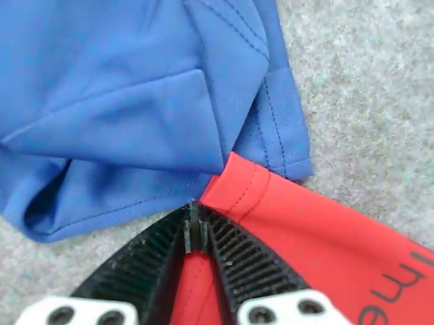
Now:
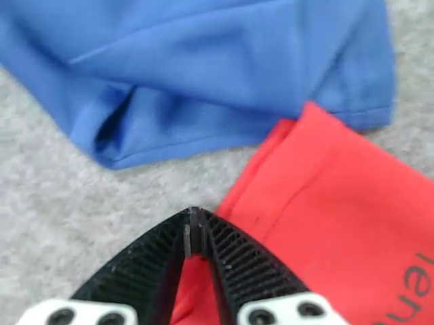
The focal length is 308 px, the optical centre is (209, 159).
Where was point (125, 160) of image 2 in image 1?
[59, 232]
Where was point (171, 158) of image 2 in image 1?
[108, 225]
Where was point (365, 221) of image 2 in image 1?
[306, 272]
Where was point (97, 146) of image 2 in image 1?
[28, 221]
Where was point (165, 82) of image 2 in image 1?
[88, 152]
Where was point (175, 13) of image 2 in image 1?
[92, 92]
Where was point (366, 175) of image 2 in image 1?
[296, 224]
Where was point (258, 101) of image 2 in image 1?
[180, 162]
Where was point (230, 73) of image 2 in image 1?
[149, 139]
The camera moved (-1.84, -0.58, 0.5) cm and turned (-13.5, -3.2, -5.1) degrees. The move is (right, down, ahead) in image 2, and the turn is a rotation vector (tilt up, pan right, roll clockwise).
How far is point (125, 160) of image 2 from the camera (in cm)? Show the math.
Same point in image 1: (59, 232)
Lens distortion: small
With the camera's turn undone = (59, 232) rotated by (13.5, 3.2, 5.1) degrees = (80, 145)
Shift in x = 80 - 125 = -45 px
Pixels from centre = 80 - 209 = -129 px
Depth = (focal length * move right - pixels from centre * move ahead) / shift = (308 * (-1.84) - (-129) * 0.5) / (-45) = (-566.72 - (-64.5)) / (-45) = -502.22 / (-45) = 11.2 cm
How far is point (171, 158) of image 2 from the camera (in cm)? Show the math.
Same point in image 1: (108, 225)
Lens distortion: small
With the camera's turn undone = (108, 225) rotated by (13.5, 3.2, 5.1) degrees = (126, 143)
Shift in x = 126 - 171 = -45 px
Pixels from centre = 126 - 209 = -83 px
Depth = (focal length * move right - pixels from centre * move ahead) / shift = (308 * (-1.84) - (-83) * 0.5) / (-45) = (-566.72 - (-41.5)) / (-45) = -525.22 / (-45) = 11.7 cm
